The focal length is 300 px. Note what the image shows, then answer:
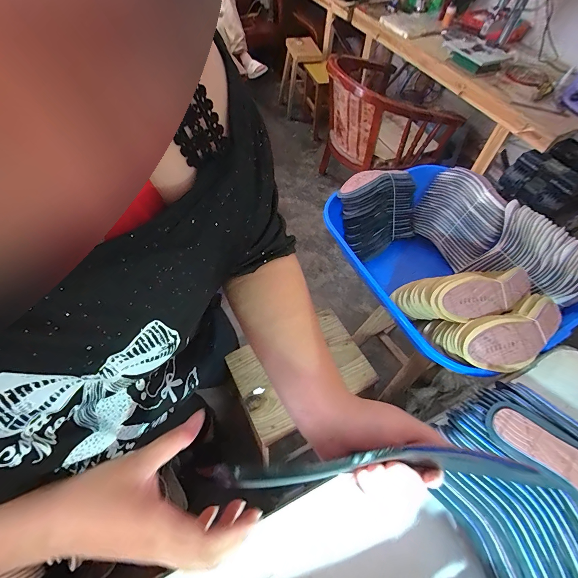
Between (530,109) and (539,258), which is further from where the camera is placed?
(530,109)

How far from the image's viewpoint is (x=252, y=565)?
43.4 centimetres

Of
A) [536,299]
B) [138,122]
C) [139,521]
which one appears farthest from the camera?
[536,299]

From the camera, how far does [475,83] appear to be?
123.5cm

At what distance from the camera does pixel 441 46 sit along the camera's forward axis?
147.2cm

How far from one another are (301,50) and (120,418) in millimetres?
2612

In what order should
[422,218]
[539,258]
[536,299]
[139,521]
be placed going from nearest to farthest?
[139,521] < [536,299] < [539,258] < [422,218]

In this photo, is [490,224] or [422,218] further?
[422,218]

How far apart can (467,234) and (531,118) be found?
60.5 centimetres

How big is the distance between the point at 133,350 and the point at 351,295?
4.718ft

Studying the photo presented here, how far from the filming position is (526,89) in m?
1.179

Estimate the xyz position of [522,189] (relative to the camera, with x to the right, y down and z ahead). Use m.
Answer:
(0.946, -0.405, 1.233)

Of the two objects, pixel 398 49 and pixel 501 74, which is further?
pixel 398 49

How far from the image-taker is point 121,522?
8.85 inches

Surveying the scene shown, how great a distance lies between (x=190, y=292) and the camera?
24.1 centimetres

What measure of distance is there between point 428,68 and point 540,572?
1824 millimetres

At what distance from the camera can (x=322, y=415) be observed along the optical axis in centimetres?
27.1

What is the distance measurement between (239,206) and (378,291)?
0.515 m

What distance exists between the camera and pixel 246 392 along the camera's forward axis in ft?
2.394

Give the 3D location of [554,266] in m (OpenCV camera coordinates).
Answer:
(0.597, -0.052, 0.683)

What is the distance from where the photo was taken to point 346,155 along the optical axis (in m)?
1.693

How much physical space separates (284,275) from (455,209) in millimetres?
752

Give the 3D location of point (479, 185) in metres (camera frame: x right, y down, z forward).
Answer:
(0.515, -0.280, 0.823)
